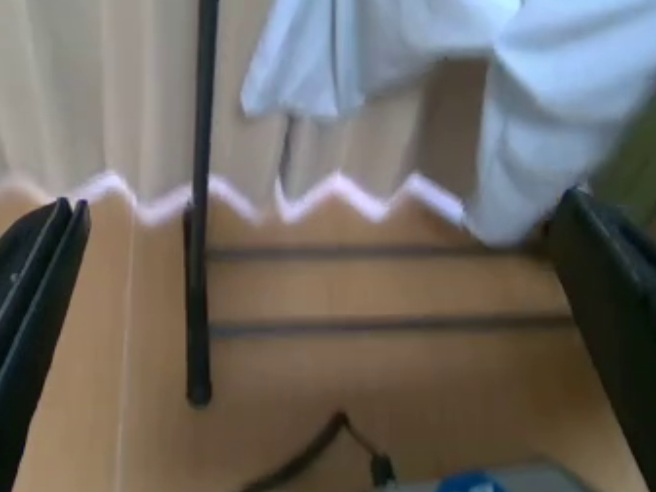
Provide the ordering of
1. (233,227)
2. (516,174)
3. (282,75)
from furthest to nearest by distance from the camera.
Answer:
(233,227), (282,75), (516,174)

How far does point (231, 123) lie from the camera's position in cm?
118.7

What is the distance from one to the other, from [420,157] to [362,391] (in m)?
0.480

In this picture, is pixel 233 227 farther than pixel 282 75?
Yes

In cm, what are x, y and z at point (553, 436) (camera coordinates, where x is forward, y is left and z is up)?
(117.0, -39.9, -33.7)

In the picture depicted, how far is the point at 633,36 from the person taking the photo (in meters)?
0.618

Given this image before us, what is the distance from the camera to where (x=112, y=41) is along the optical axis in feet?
3.389

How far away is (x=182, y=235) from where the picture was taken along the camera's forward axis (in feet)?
4.167

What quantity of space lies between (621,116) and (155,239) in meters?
0.871

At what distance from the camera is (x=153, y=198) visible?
4.237 feet

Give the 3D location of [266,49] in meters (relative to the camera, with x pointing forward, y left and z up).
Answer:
(0.963, 0.092, 0.299)

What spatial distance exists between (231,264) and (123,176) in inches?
11.83

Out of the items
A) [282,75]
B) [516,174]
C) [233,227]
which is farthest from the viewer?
[233,227]

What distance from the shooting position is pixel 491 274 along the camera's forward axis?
1.347m

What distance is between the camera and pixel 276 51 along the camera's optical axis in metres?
0.968

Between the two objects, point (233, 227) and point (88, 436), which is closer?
point (88, 436)

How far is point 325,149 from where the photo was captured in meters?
1.273

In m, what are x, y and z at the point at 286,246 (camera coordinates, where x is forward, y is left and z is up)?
(1.299, 0.084, 0.000)

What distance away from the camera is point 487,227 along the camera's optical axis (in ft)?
3.039

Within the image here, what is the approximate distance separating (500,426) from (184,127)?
2.585ft

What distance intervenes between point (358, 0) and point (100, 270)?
69.3 centimetres

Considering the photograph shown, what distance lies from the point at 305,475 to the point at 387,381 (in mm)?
229

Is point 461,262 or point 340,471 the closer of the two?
point 340,471
